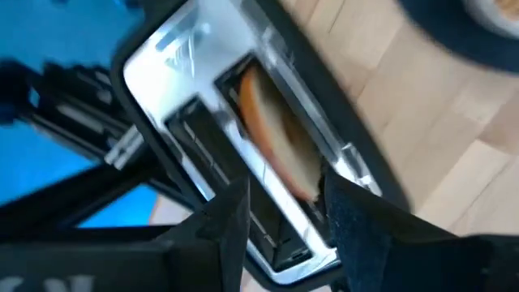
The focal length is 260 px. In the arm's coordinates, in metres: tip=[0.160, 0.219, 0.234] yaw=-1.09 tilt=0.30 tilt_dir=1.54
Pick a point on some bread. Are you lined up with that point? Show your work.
Bread: pixel (276, 141)
Where the gripper would land: (300, 154)
Offset right in the picture ≈ -0.015 m
Offset up in the picture ≈ 0.008 m
Picture right, in the arm's axes = (cos(yaw), sin(yaw)) = (cos(-1.09), sin(-1.09)) = (0.462, -0.887)
Picture up, in the arm's axes = (-sin(yaw), cos(yaw)) = (0.887, 0.462)
Move = offset right · picture right + offset up · picture up = -0.015 · (0.462, -0.887) + 0.008 · (0.887, 0.462) = (0.000, 0.017) m
Target = tip + move = (0.160, 0.219) + (0.000, 0.017) = (0.160, 0.236) m
Length of the move = √(0.000² + 0.017²) = 0.017 m
Lined up (within 0.02 m)? 0.017 < 0.02, so yes
